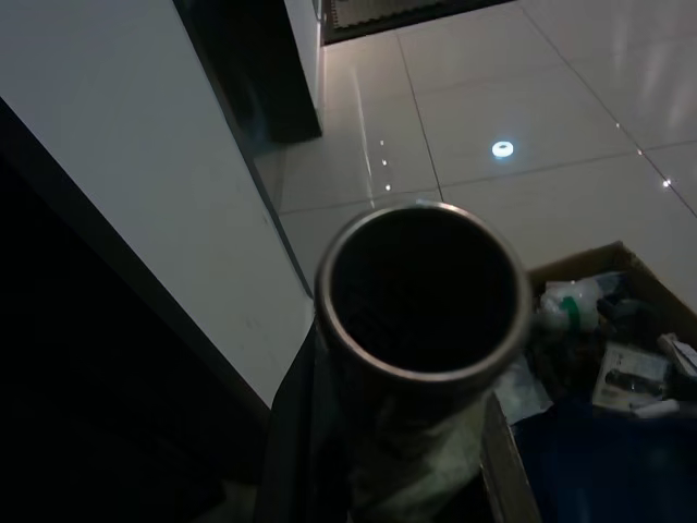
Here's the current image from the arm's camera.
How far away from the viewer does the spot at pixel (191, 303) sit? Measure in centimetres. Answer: About 49.4 cm
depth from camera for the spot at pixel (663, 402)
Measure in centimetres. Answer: About 66.3 cm
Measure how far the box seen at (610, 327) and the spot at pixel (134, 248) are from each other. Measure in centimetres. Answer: About 76.0 cm
